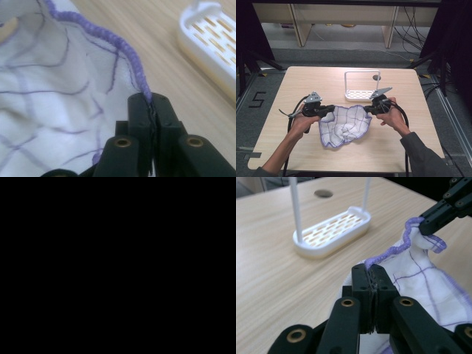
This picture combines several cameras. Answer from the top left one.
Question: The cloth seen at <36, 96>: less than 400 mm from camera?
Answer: Yes.

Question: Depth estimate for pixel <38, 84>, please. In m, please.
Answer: Approx. 0.213 m.

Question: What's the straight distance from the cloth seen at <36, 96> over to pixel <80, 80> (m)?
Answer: Approx. 0.046 m.

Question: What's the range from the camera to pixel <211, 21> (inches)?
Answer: Approx. 9.0 in.

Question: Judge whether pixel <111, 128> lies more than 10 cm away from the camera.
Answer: Yes.

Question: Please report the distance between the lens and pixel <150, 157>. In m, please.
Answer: Approx. 0.077 m.

